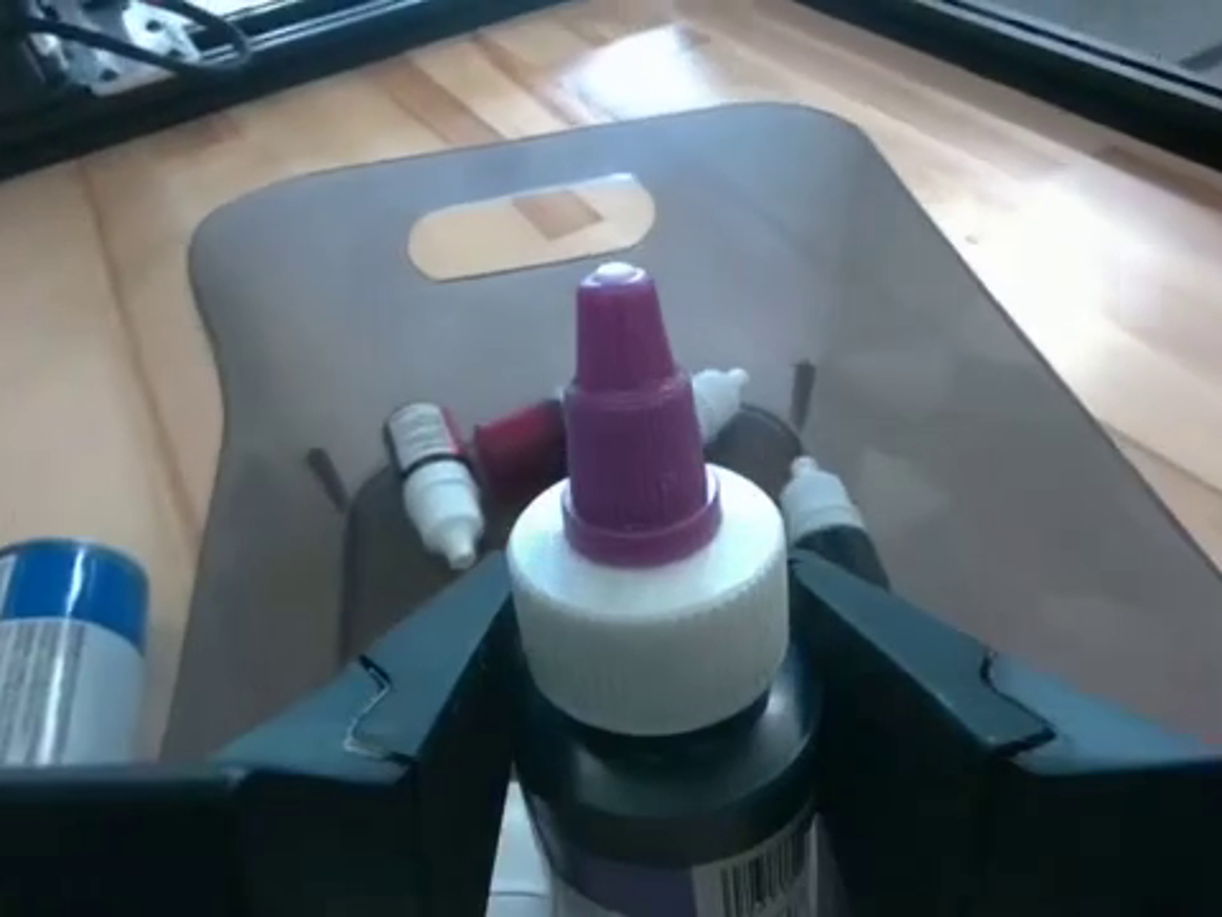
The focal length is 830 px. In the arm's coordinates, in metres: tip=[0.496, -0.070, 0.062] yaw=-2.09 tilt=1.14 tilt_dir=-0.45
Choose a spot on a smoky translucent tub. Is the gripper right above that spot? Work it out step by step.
Smoky translucent tub: at (973, 485)
Going straight down, the gripper lands at: (668, 600)
Error right in the picture ≈ 0.075 m
Error up in the picture ≈ 0.078 m
Picture right, in the arm's axes = (cos(yaw), sin(yaw)) = (cos(-2.09), sin(-2.09)) = (-0.496, -0.868)
Picture up, in the arm's axes = (-sin(yaw), cos(yaw)) = (0.868, -0.496)
Move = error right * picture right + error up * picture up = 0.075 * (-0.496, -0.868) + 0.078 * (0.868, -0.496) = (0.031, -0.104) m
Goal = tip + move = (0.496, -0.070) + (0.031, -0.104) = (0.527, -0.174) m
Length of the move = sqrt(0.031^2 + (-0.104)^2) = 0.109 m
Lined up (within 0.02 m)? 0.109 >= 0.02, so no
